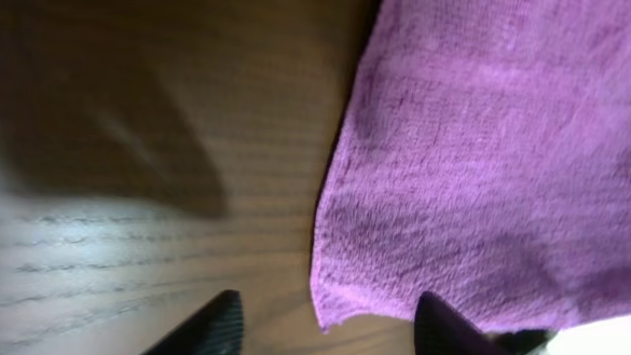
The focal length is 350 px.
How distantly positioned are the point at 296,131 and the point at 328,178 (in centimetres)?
2.4

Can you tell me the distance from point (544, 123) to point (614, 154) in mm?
89

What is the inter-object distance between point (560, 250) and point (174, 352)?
0.736 feet

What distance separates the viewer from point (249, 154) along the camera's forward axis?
103 millimetres

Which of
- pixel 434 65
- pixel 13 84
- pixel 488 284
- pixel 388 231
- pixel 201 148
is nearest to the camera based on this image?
pixel 13 84

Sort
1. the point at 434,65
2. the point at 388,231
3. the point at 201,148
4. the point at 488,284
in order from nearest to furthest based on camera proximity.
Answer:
the point at 201,148, the point at 434,65, the point at 388,231, the point at 488,284

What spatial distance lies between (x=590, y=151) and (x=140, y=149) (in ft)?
0.79

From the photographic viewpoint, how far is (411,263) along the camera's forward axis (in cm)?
16.1

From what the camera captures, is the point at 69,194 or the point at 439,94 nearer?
the point at 69,194

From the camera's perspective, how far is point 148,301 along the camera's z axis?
0.370ft

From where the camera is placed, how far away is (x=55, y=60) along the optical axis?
0.227ft

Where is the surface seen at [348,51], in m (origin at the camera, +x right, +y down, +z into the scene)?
(0.010, -0.036, 0.101)

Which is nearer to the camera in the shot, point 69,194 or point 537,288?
point 69,194

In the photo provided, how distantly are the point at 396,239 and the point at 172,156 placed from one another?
10.1 cm

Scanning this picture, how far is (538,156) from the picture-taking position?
185mm

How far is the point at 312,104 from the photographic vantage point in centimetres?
10.4

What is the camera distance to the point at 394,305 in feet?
0.54

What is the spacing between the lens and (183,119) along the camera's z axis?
8.8 cm

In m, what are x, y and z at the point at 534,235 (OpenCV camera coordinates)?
(0.127, 0.034, 0.198)

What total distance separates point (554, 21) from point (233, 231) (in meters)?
0.15

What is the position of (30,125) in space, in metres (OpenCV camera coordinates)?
(-0.058, -0.011, 0.073)

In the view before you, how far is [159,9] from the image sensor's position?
0.07 m
